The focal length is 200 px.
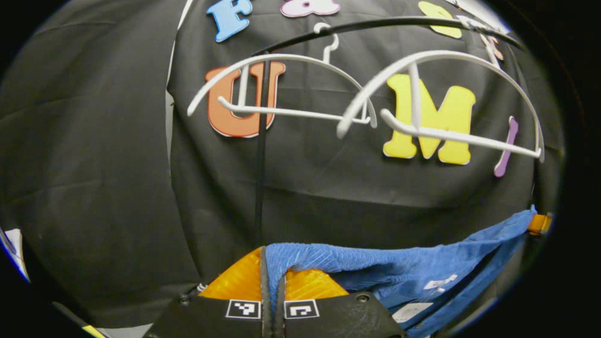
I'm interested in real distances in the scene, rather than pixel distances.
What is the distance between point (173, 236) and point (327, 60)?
0.924 m

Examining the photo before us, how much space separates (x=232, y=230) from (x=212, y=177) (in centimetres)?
29.0

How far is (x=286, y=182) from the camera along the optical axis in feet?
2.069

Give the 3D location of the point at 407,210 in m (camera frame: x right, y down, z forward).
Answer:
(0.366, 0.157, 0.570)

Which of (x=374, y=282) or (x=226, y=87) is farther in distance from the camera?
(x=226, y=87)

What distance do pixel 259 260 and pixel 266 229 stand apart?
0.616 meters

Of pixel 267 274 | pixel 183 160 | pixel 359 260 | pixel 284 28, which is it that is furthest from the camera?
pixel 183 160

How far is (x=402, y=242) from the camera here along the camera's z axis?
0.604m

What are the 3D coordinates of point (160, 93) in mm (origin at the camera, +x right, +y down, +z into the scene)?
(-517, -327, 534)

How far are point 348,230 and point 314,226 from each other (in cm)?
11.8

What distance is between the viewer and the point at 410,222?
0.578 metres

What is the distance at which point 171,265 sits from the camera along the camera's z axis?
0.676 m

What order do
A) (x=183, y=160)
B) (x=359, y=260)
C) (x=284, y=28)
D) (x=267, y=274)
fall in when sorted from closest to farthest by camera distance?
1. (x=267, y=274)
2. (x=359, y=260)
3. (x=284, y=28)
4. (x=183, y=160)

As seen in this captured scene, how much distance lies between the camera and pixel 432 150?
0.504 m

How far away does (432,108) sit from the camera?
1.538 ft

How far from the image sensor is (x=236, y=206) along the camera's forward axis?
701 millimetres

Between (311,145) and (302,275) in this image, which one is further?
(311,145)

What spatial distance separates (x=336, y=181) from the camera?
60.0 centimetres

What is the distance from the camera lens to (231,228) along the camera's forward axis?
2.506ft

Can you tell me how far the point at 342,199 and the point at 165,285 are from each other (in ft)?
3.267

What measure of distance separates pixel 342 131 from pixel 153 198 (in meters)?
0.779

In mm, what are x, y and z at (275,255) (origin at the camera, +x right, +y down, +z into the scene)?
(-15, 65, 116)

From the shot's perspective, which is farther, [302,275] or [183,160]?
[183,160]
